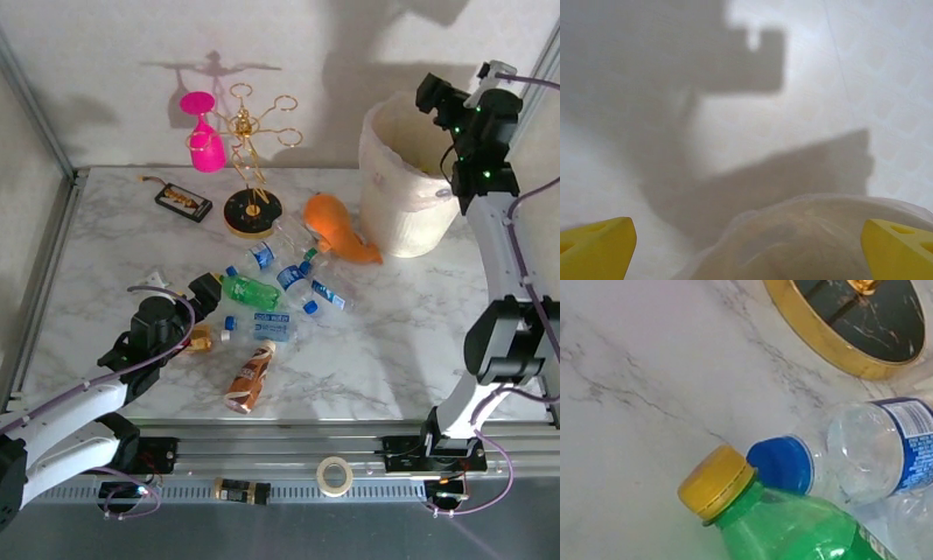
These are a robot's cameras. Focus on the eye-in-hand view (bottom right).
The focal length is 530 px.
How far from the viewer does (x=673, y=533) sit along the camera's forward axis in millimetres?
237

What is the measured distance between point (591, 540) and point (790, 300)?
7.61 inches

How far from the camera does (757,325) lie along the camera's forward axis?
0.328 m

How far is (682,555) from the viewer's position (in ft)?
0.770

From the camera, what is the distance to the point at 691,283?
1.021ft

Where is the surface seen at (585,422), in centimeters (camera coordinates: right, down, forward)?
(-6.7, 0.1, 23.9)

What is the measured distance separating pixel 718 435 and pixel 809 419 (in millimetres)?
69

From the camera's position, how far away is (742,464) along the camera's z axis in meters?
0.217

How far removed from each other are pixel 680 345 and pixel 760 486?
10.3 centimetres

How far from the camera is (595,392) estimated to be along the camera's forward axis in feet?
0.813

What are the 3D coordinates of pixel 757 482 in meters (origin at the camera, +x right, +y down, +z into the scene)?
(0.005, 0.026, 0.218)

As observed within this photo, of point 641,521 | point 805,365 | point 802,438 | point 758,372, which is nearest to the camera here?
point 641,521

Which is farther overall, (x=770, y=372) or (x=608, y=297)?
(x=770, y=372)

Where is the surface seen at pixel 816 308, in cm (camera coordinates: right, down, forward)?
(4.5, -7.1, 33.7)

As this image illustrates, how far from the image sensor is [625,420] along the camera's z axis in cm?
24.9

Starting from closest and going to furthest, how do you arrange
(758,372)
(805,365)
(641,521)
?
(641,521)
(758,372)
(805,365)

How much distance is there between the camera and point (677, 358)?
0.926 ft

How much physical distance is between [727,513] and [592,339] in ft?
0.352

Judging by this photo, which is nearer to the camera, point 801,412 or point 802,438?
point 802,438

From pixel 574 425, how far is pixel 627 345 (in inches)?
2.10

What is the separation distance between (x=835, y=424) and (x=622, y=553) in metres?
0.114

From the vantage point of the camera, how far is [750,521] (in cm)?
21.4

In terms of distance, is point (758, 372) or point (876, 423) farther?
point (758, 372)
